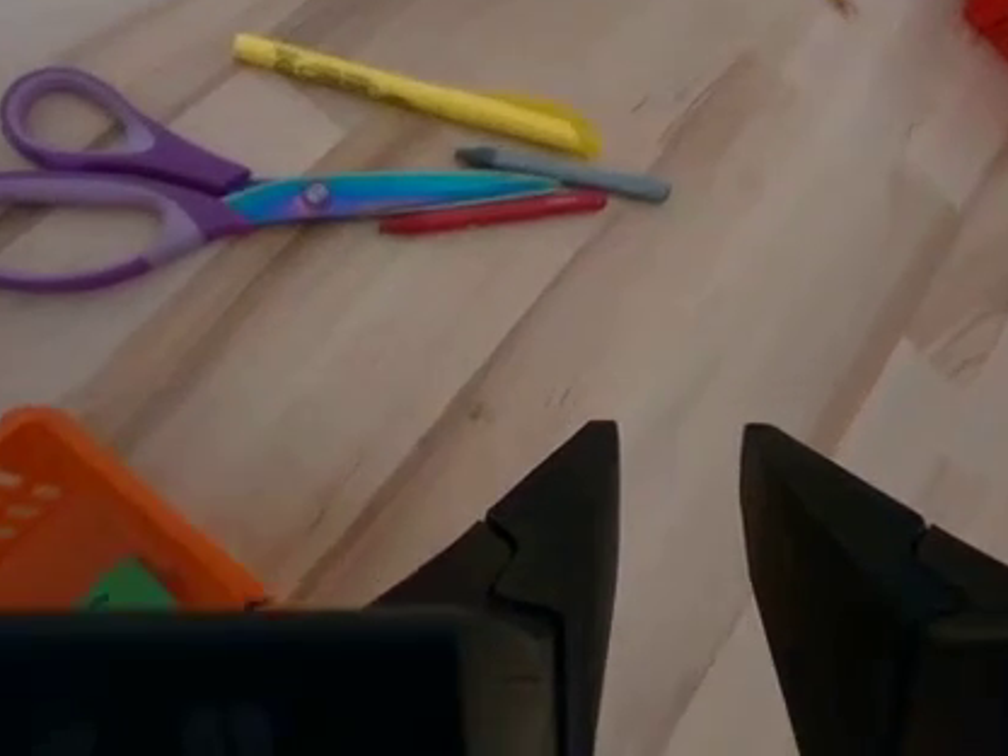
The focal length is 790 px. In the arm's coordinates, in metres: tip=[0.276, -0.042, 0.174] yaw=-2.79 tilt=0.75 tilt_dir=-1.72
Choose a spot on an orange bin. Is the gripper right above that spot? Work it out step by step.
Orange bin: at (27, 515)
Going straight down, the gripper lands at: (435, 524)
Offset right in the picture: about -0.116 m
Offset up in the picture: about 0.000 m
Picture right, in the arm's axes = (cos(yaw), sin(yaw)) = (cos(-2.79), sin(-2.79)) = (-0.939, -0.344)
Picture up, in the arm's axes = (-sin(yaw), cos(yaw)) = (0.344, -0.939)
Move = offset right * picture right + offset up * picture up = -0.116 * (-0.939, -0.344) + 0.000 * (0.344, -0.939) = (0.109, 0.040) m
Target = tip + move = (0.276, -0.042) + (0.109, 0.040) = (0.385, -0.002) m
Distance to move = sqrt(0.109^2 + 0.040^2) = 0.116 m
Lined up (within 0.02 m)? 0.116 >= 0.02, so no
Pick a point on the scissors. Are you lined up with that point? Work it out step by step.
Scissors: at (158, 175)
Going straight down, the gripper lands at: (435, 524)
Offset right in the picture: about -0.098 m
Offset up in the picture: about 0.110 m
Picture right, in the arm's axes = (cos(yaw), sin(yaw)) = (cos(-2.79), sin(-2.79)) = (-0.939, -0.344)
Picture up, in the arm's axes = (-sin(yaw), cos(yaw)) = (0.344, -0.939)
Move = offset right * picture right + offset up * picture up = -0.098 * (-0.939, -0.344) + 0.110 * (0.344, -0.939) = (0.130, -0.070) m
Target = tip + move = (0.276, -0.042) + (0.130, -0.070) = (0.406, -0.112) m
Distance to move = sqrt(0.130^2 + (-0.070)^2) = 0.148 m
Lined up (within 0.02 m)? 0.148 >= 0.02, so no
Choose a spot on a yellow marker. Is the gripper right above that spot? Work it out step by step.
Yellow marker: at (533, 119)
Going straight down, the gripper lands at: (435, 524)
Offset right in the picture: about 0.025 m
Offset up in the picture: about 0.153 m
Picture right, in the arm's axes = (cos(yaw), sin(yaw)) = (cos(-2.79), sin(-2.79)) = (-0.939, -0.344)
Picture up, in the arm's axes = (-sin(yaw), cos(yaw)) = (0.344, -0.939)
Move = offset right * picture right + offset up * picture up = 0.025 * (-0.939, -0.344) + 0.153 * (0.344, -0.939) = (0.029, -0.152) m
Target = tip + move = (0.276, -0.042) + (0.029, -0.152) = (0.305, -0.194) m
Distance to move = sqrt(0.029^2 + (-0.152)^2) = 0.155 m
Lined up (within 0.02 m)? 0.155 >= 0.02, so no
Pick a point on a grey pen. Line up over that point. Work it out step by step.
Grey pen: at (636, 187)
Going straight down, the gripper lands at: (435, 524)
Offset right in the picture: about 0.071 m
Offset up in the picture: about 0.135 m
Picture right, in the arm's axes = (cos(yaw), sin(yaw)) = (cos(-2.79), sin(-2.79)) = (-0.939, -0.344)
Picture up, in the arm's axes = (-sin(yaw), cos(yaw)) = (0.344, -0.939)
Move = offset right * picture right + offset up * picture up = 0.071 * (-0.939, -0.344) + 0.135 * (0.344, -0.939) = (-0.020, -0.151) m
Target = tip + move = (0.276, -0.042) + (-0.020, -0.151) = (0.256, -0.193) m
Distance to move = sqrt((-0.020)^2 + (-0.151)^2) = 0.152 m
Lined up before the move (within 0.02 m)? 0.152 >= 0.02, so no
